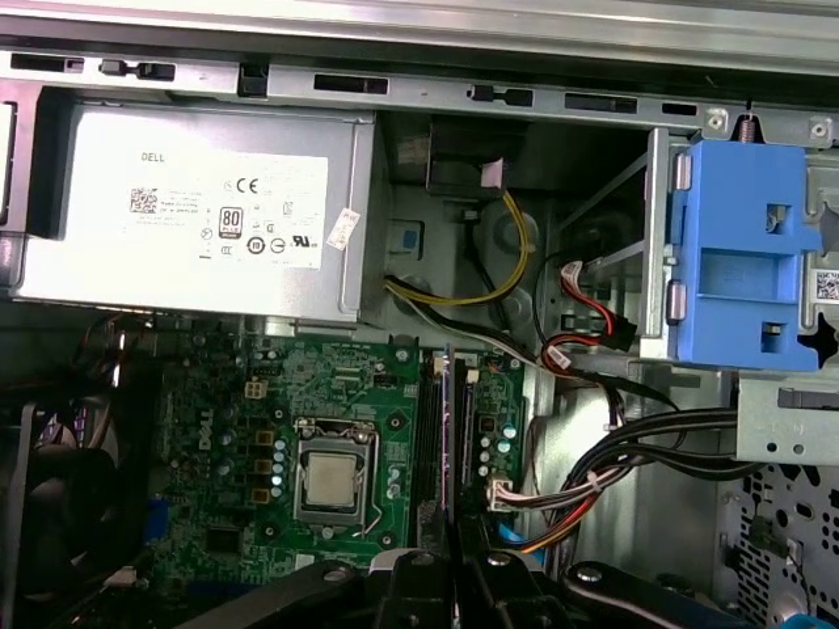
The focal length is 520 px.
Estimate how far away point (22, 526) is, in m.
0.191
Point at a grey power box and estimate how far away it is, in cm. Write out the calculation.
Location: (211, 209)
Opposite edges: (63, 196), (366, 219)
Size in the image = sqrt((366 - 63)^2 + (219 - 196)^2) = 304 px
Actual size: about 11.6 cm
Depth = focal length * actual size / size in the image = 520 * 11.6 / 304 = 19.8 cm
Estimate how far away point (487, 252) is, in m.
0.348
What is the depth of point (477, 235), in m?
0.349
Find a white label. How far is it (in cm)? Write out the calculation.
Location: (338, 236)
Opposite edges: (334, 247), (352, 211)
Size in the image = sqrt((352 - 334)^2 + (247 - 211)^2) = 40 px
Actual size: about 1.5 cm
Depth = focal length * actual size / size in the image = 520 * 1.5 / 40 = 19.5 cm
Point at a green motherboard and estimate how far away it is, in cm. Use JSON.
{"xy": [286, 435], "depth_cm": 33.1}
